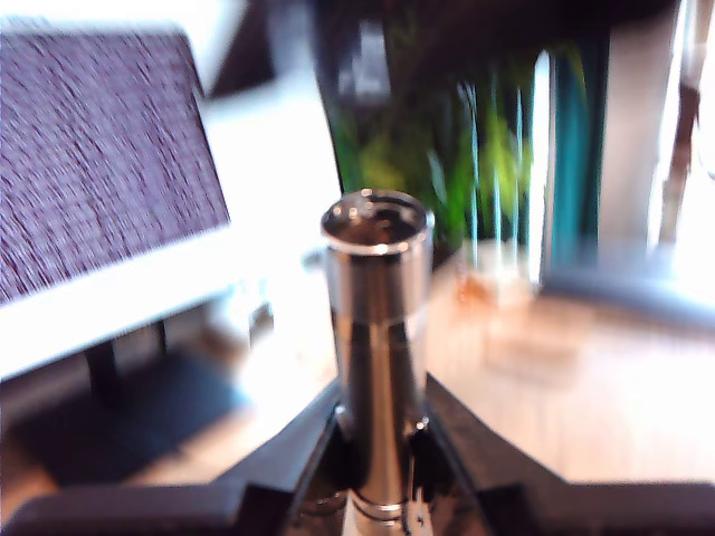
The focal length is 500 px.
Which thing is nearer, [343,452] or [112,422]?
[343,452]

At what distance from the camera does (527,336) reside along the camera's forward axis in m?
0.617

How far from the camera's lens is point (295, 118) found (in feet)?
1.754

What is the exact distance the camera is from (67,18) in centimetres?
37.1

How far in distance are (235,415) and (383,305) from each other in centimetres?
46.7

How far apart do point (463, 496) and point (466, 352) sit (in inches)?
20.55

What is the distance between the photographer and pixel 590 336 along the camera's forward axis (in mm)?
609

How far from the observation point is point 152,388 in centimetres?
55.2

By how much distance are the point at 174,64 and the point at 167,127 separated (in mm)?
55

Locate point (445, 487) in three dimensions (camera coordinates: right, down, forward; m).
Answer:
(0.014, 0.038, 0.093)

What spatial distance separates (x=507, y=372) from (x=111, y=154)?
43.3 cm

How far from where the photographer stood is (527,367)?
1.818 ft

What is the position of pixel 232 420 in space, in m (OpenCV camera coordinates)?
(-0.135, 0.140, 0.497)

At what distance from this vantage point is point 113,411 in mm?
516

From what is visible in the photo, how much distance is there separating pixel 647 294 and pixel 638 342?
153 mm

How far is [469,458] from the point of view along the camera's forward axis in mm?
86

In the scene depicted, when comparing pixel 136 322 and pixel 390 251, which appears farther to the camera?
pixel 136 322

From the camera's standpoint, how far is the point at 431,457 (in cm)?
10.0

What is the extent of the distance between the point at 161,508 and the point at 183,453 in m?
0.444

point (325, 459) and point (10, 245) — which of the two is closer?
point (325, 459)

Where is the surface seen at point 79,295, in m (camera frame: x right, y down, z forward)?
(-0.228, 0.013, 0.399)

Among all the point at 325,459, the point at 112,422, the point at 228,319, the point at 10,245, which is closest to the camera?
the point at 325,459

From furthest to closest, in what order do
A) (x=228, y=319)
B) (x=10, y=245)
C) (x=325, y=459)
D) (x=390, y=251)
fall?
(x=228, y=319)
(x=10, y=245)
(x=325, y=459)
(x=390, y=251)
